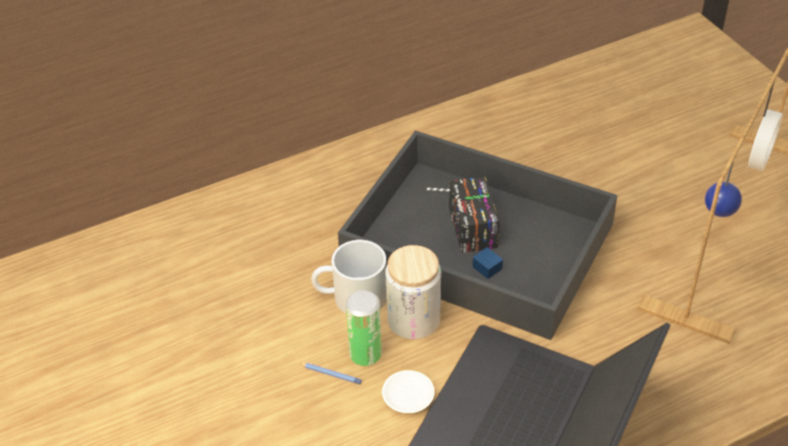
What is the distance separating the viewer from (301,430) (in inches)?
71.05

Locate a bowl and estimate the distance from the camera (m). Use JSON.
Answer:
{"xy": [408, 391], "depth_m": 1.848}

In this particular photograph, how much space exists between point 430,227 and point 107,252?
22.93 inches

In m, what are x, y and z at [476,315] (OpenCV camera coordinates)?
(0.139, 0.156, 1.962)

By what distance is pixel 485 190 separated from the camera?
6.793ft

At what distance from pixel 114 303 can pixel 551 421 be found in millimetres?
769

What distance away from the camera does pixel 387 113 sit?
3.655m

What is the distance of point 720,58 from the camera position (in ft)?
8.023

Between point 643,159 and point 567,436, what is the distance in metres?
0.690

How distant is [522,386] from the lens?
1841 mm

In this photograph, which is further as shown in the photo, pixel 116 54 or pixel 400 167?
pixel 116 54

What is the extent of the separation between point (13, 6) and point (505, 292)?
282.7 cm

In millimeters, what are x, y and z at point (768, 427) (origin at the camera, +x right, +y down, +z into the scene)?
(579, 317, 1800)

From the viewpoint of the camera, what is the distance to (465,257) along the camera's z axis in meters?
2.052

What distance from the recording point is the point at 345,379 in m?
1.866

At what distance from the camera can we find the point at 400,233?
2.096m

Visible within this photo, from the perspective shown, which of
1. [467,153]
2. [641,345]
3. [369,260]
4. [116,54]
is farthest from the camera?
[116,54]
